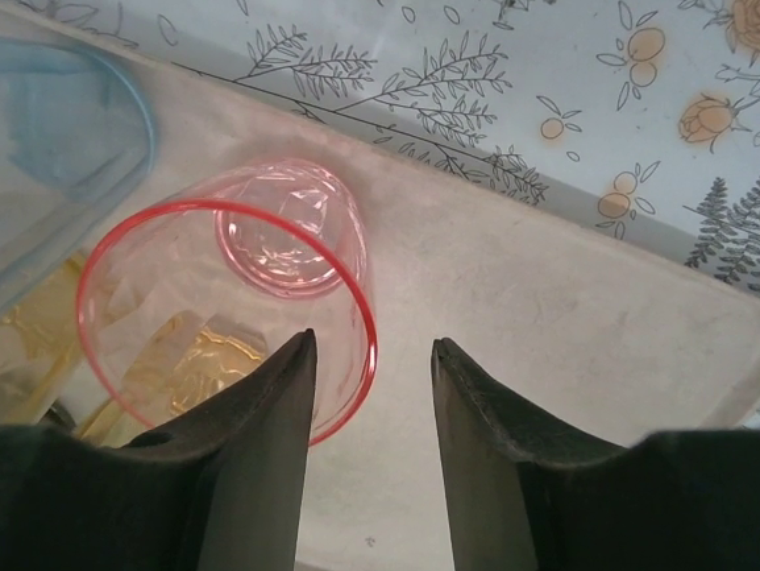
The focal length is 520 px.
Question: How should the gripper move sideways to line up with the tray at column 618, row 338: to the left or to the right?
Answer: right

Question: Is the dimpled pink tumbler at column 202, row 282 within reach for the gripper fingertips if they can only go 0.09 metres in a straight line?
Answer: no

